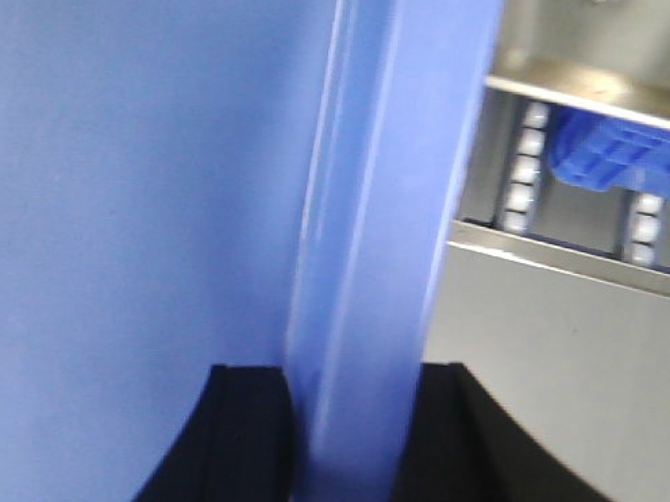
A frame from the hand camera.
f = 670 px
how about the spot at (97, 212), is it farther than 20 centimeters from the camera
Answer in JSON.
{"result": false}

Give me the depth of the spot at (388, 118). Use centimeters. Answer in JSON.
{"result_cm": 8.6}

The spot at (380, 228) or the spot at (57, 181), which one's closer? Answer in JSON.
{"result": "spot at (380, 228)"}

